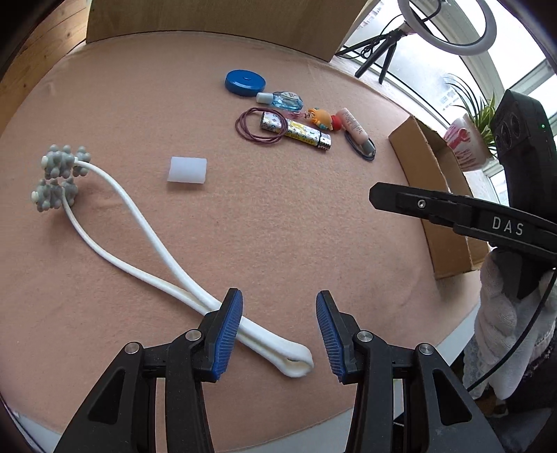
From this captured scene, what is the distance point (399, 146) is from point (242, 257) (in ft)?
1.025

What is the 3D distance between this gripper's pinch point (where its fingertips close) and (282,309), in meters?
0.028

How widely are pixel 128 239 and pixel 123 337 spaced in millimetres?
68

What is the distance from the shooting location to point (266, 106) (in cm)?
21.5

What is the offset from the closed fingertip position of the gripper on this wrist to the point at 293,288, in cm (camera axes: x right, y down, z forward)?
(1.1, 0.4, 3.0)

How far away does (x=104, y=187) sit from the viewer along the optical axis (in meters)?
0.123

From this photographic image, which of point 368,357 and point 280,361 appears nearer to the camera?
point 368,357

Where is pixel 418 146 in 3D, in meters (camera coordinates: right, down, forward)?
(0.212, -0.139, 0.255)

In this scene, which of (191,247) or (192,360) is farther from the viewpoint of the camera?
(191,247)

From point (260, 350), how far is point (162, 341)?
2.62 inches

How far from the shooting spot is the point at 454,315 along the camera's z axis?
25.2 centimetres

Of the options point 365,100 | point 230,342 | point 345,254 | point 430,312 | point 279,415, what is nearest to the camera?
point 230,342

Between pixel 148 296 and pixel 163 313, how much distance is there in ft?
0.051

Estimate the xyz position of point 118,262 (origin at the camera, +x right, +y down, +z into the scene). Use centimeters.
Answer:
(-10.8, 1.6, 11.3)

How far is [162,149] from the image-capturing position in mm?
152

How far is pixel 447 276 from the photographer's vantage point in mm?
230

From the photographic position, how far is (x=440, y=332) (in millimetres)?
224

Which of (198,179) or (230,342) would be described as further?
(198,179)

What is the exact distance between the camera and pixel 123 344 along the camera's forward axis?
0.329 feet

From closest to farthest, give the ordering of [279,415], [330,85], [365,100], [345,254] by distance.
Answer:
1. [279,415]
2. [345,254]
3. [330,85]
4. [365,100]

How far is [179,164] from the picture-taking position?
142 millimetres

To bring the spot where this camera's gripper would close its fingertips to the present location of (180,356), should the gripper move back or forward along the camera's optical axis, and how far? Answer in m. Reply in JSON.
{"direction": "back", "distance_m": 0.069}

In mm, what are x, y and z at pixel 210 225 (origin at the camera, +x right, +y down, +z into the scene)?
(-50, -9, 151)

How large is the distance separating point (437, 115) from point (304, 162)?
3.132 feet

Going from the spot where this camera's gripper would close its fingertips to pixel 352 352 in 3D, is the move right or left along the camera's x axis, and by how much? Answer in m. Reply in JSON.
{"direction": "right", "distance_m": 0.028}

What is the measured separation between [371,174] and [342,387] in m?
0.243

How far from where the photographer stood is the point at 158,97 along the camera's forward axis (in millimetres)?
165
